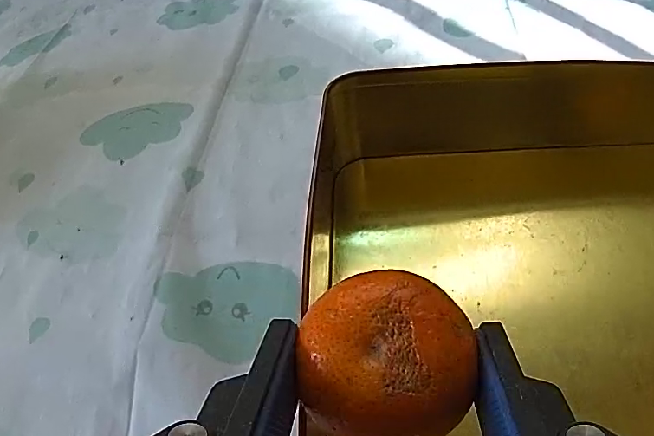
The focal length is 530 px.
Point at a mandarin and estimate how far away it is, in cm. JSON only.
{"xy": [388, 350], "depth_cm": 10.2}
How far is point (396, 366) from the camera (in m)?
0.100
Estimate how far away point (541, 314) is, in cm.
18.7
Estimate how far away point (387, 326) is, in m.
0.105
